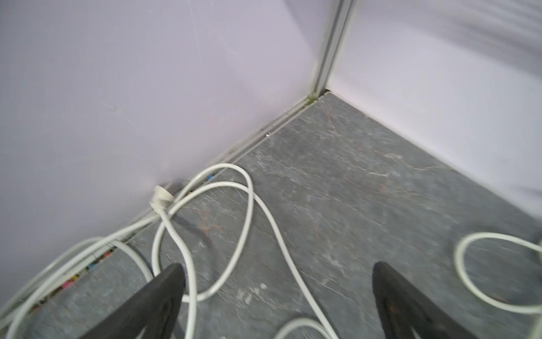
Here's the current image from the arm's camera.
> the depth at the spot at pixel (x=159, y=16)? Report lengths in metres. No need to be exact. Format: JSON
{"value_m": 0.19}
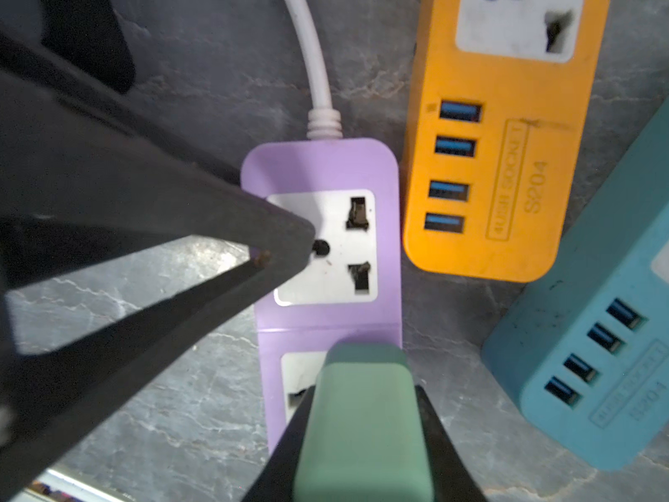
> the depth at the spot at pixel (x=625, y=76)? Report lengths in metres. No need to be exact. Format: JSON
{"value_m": 0.10}
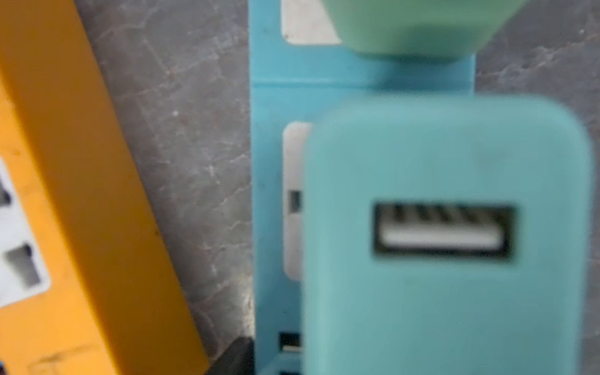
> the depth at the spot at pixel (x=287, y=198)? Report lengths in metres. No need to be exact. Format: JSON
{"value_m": 0.08}
